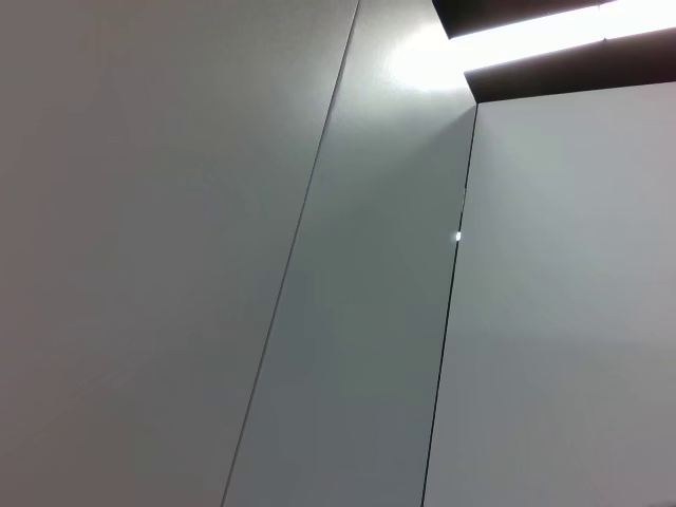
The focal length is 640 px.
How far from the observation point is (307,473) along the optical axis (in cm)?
61.6

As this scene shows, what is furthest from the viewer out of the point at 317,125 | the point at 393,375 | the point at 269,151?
the point at 393,375

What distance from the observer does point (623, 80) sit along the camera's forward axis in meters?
2.68

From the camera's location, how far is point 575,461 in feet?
2.56

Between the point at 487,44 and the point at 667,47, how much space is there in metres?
0.71

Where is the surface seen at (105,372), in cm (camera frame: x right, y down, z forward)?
(-14.5, 7.5, 41.7)

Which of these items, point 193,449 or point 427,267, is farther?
point 427,267

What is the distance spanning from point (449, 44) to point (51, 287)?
2.646ft

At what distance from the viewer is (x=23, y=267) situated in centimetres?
37.3

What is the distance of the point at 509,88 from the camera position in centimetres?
290.5

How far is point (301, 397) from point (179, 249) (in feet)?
0.69

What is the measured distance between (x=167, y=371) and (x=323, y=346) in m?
0.22

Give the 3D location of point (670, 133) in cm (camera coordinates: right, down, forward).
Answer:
(49.0, -17.8, 93.9)

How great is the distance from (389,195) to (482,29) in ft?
7.60

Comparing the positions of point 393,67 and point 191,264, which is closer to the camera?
point 191,264

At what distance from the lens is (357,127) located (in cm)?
73.9

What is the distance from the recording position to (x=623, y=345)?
82.1 cm

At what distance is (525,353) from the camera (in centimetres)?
87.3

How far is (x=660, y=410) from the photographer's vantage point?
766 mm

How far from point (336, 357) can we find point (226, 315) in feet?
0.60

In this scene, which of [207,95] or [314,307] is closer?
[207,95]

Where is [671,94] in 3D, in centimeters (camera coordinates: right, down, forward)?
(50.9, -24.3, 97.2)

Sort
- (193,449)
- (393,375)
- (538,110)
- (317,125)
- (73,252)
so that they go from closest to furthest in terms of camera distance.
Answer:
1. (73,252)
2. (193,449)
3. (317,125)
4. (393,375)
5. (538,110)
